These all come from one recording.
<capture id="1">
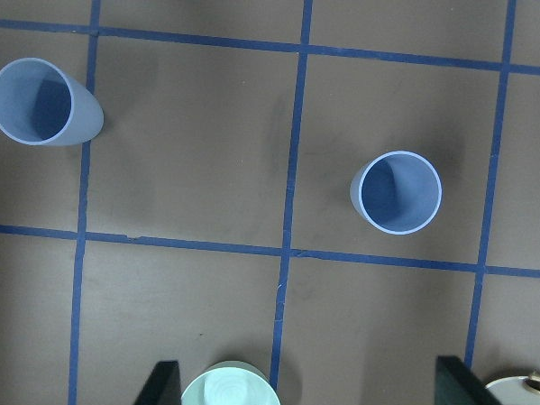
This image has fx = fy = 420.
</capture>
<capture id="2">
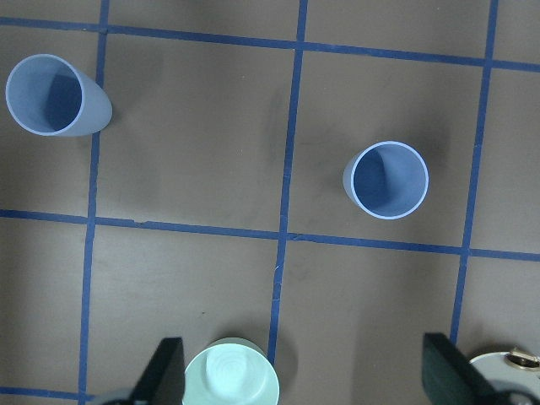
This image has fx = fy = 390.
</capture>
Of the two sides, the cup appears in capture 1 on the left.
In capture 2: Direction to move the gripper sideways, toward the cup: left.
